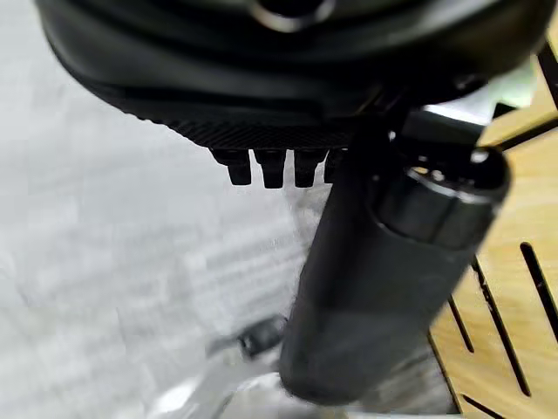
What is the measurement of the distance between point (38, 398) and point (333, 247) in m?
0.78

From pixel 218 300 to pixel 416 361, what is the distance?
50.9 centimetres

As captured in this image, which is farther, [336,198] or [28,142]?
[28,142]

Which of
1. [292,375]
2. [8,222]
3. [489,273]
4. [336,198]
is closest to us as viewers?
[336,198]

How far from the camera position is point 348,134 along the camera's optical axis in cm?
6.9

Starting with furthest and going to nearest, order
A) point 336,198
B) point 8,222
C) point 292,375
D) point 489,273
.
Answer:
point 8,222 → point 489,273 → point 292,375 → point 336,198

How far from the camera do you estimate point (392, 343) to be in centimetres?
7.0

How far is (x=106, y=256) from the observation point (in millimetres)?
582

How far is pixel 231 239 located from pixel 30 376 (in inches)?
19.08

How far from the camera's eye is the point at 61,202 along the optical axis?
580 mm

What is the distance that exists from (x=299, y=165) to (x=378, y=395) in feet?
2.29

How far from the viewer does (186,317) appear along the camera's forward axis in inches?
23.31

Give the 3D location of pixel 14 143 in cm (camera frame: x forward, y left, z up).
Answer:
(57.7, 61.9, 17.2)

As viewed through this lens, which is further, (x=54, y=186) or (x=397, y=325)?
(x=54, y=186)

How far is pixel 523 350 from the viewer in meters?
0.36

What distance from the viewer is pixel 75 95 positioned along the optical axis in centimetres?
61.3

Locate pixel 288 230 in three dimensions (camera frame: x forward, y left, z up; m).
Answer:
(0.660, 0.012, -0.025)

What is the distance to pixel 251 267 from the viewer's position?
0.63 m

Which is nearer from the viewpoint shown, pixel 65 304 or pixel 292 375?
pixel 292 375

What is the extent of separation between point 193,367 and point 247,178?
0.58m

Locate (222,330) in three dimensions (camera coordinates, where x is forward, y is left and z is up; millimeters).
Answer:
(600, 159, -248)

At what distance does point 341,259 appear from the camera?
0.210 feet

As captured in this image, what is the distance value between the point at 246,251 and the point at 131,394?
14.75 inches
